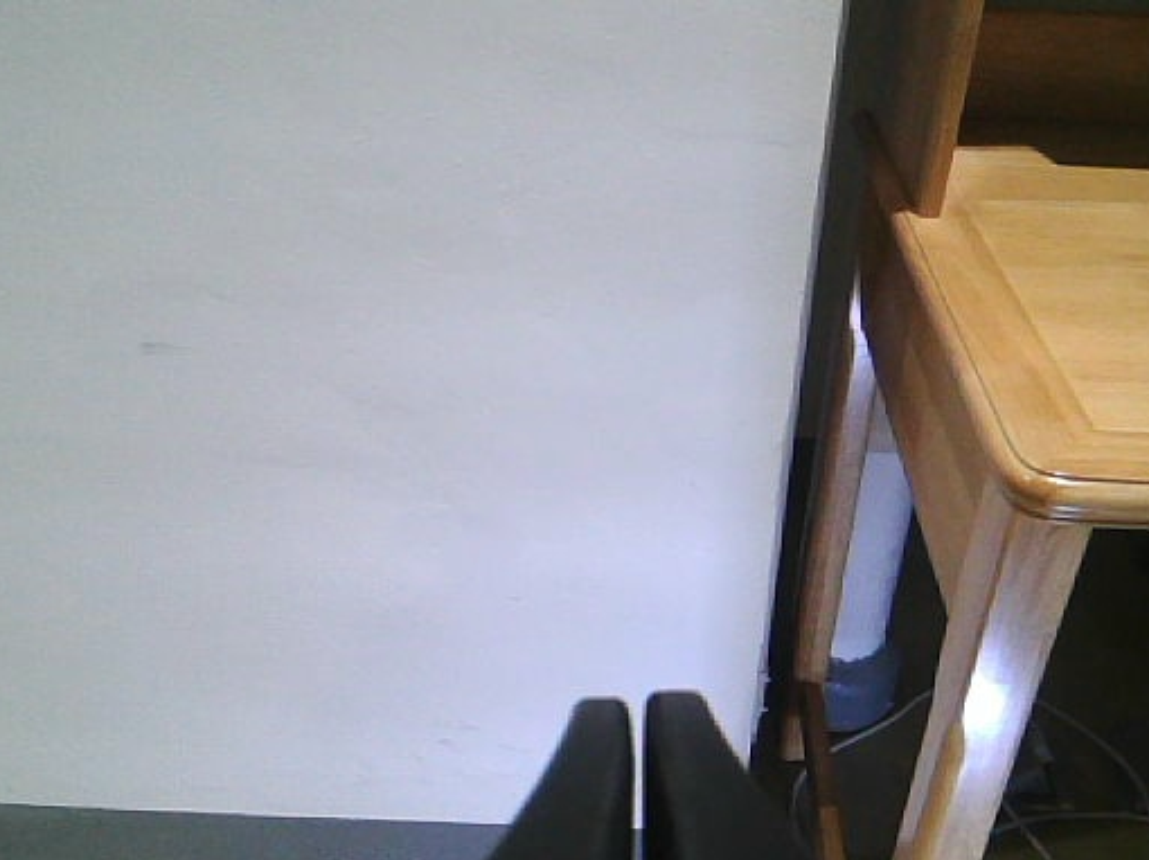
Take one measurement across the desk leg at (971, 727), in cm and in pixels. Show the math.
Physical size ≈ 4.8 cm
Opposite edges: (931, 714), (1017, 742)
Apparent size = sqrt((1017 - 931)^2 + (742 - 714)^2) = 90 px
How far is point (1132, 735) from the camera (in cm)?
138.7
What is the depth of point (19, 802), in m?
1.100
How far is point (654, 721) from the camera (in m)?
0.111
